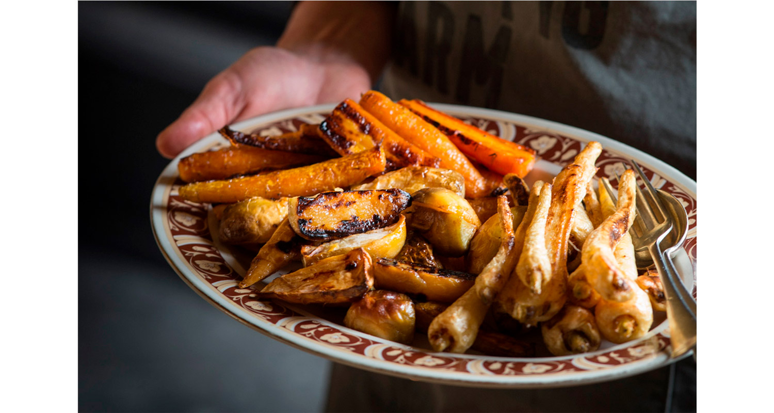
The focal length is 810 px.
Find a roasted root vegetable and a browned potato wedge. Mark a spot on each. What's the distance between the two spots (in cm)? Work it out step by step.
Roasted root vegetable: at (290, 180), depth ~ 51.1 cm
Browned potato wedge: at (345, 212), depth ~ 46.0 cm
Difference in the image plane ~ 4.2 cm
Depth difference = 51.1 - 46.0 = 5.1 cm
Distance = sqrt(difference in the image plane**2 + depth difference**2) = sqrt(4.2**2 + 5.1**2) = 6.6 cm
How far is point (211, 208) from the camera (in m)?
0.535
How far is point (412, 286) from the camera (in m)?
0.427
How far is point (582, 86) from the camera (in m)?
0.676
